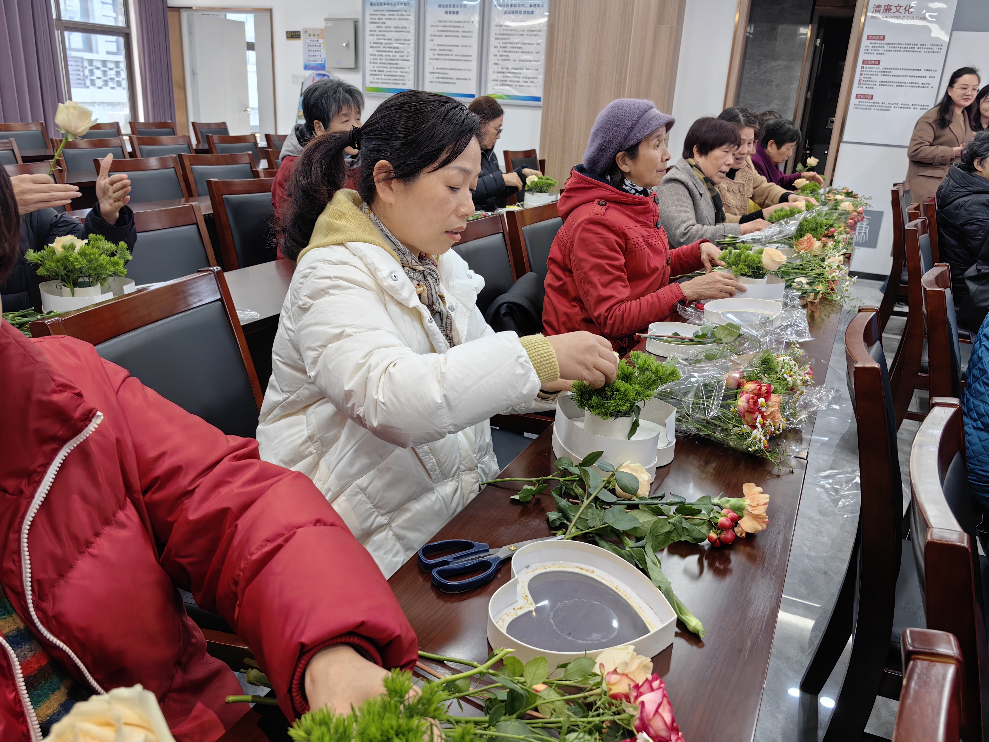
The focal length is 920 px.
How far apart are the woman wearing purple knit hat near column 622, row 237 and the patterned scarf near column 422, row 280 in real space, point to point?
approximately 0.83m
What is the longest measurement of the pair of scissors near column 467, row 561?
approximately 0.18m
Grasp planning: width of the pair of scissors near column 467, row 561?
approximately 0.06m
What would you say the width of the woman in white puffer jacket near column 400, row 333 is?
approximately 0.54m
